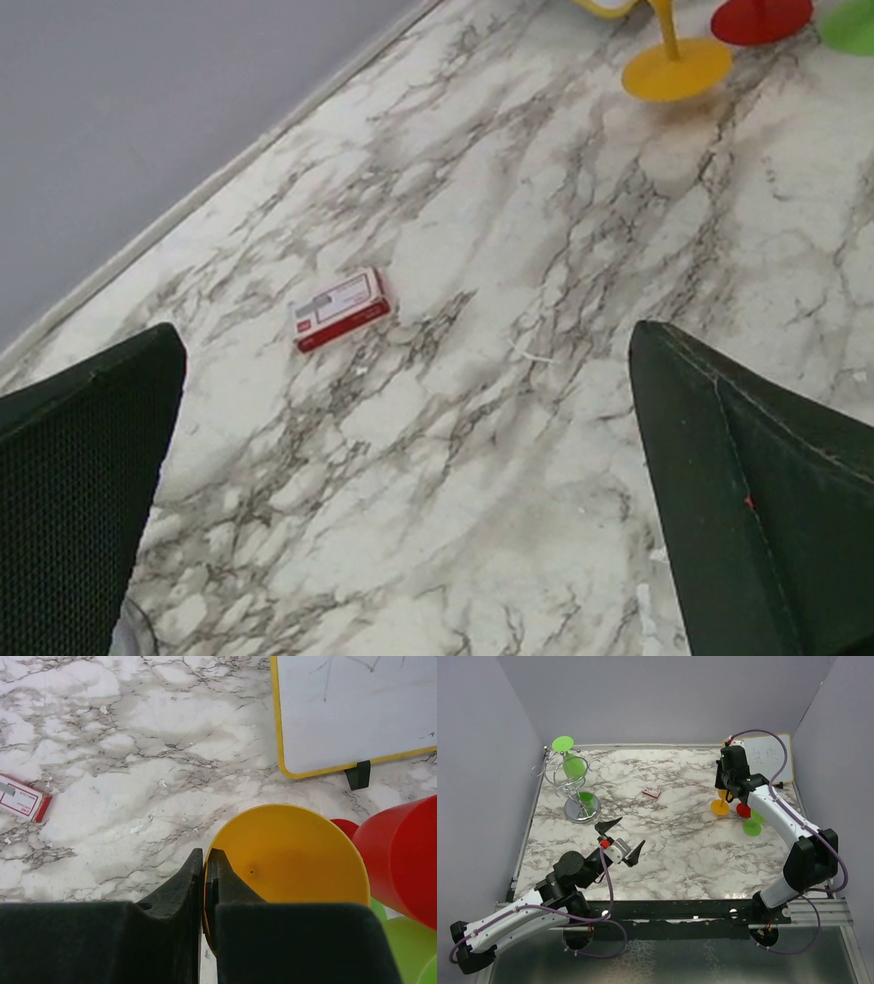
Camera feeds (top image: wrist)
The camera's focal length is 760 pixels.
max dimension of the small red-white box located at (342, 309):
2.7 in.
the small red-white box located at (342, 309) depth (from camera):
20.6 in.
